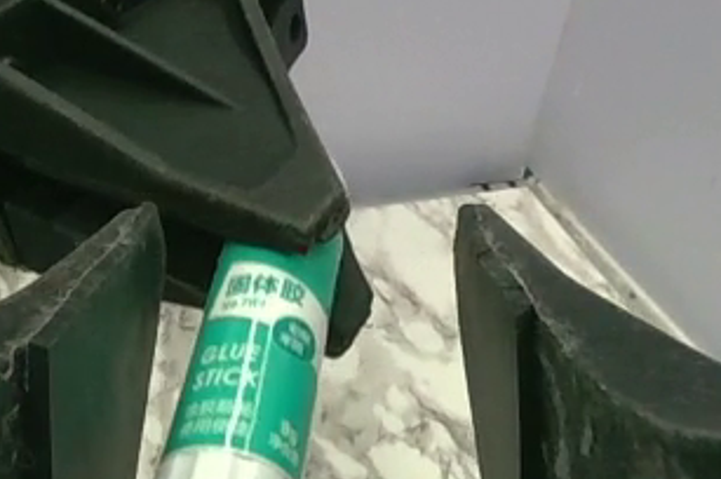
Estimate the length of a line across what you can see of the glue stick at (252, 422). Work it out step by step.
Real size ≈ 1.8 cm
Opposite edges: (177, 406), (308, 434)
Size in the image = √((308 - 177)² + (434 - 406)²) = 134 px
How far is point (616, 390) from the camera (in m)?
0.07
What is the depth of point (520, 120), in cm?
91.8
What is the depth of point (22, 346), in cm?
8.9
